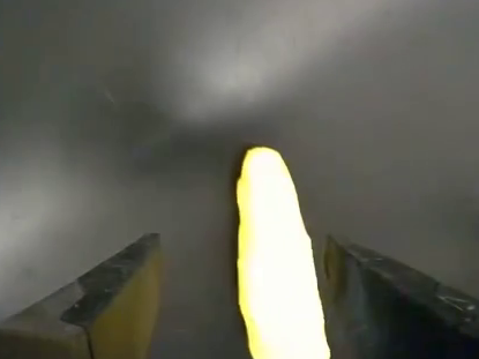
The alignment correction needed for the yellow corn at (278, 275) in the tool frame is 1 inch right and 2 inches down.
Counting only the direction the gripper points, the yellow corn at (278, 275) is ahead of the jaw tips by 2 inches.
